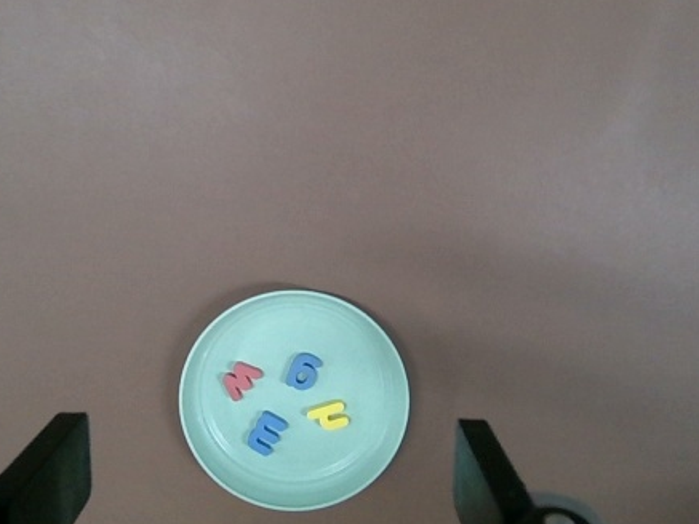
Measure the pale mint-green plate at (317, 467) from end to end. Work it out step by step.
Real size: about 19.9 cm
Opposite edges: (179, 400), (408, 400)
Size in the image = 408 - 179 = 229 px
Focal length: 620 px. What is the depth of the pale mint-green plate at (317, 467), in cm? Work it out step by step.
Depth = focal length * real size / size in the image = 620 * 19.9 / 229 = 53.9 cm
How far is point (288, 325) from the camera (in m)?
0.550
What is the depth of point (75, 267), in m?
0.545
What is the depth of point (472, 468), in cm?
13.3
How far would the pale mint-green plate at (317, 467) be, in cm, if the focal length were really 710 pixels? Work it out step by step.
Depth = focal length * real size / size in the image = 710 * 19.9 / 229 = 61.7 cm
